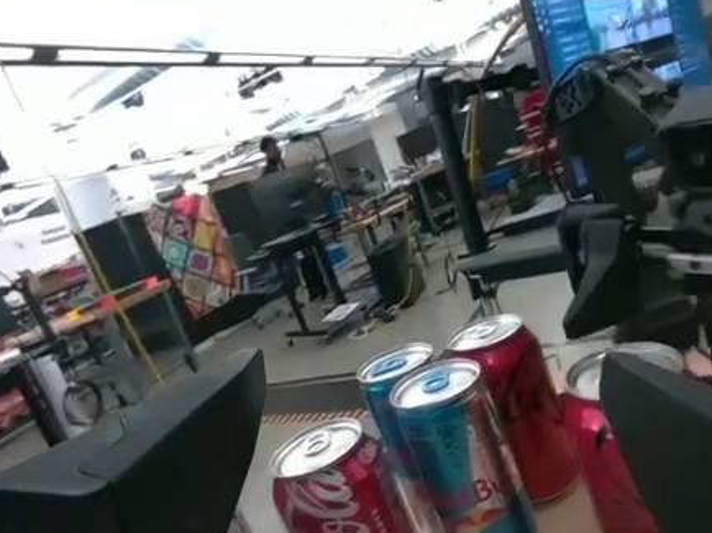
Relative to the gripper, is the red can at column 492, row 341 on the left?
[a] Yes [b] No
[b] No
How deep is the red can at column 492, row 341 relative to the fingertips, in the gripper's pointing direction?
[a] 0.11 m [b] 0.21 m
[b] 0.21 m
What distance along the pointing axis separates the jaws from the blue-and-silver can at column 409, row 356?
[a] 0.09 m [b] 0.21 m
[b] 0.21 m
